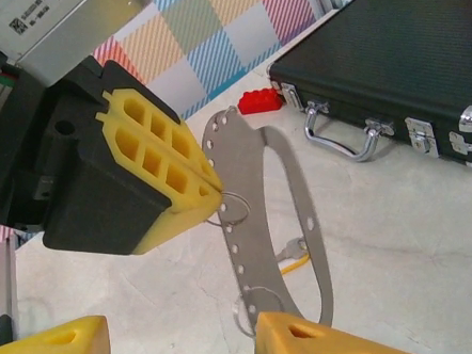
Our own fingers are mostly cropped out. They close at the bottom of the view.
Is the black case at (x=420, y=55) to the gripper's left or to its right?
Right for the black case at (x=420, y=55).
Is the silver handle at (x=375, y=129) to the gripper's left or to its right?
Right for the silver handle at (x=375, y=129).
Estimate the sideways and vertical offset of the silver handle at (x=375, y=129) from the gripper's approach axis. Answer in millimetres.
Go 201 mm right and 69 mm down.
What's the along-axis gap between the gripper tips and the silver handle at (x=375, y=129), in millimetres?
The silver handle at (x=375, y=129) is 336 mm ahead.
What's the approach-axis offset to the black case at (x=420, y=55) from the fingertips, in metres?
About 0.36 m.
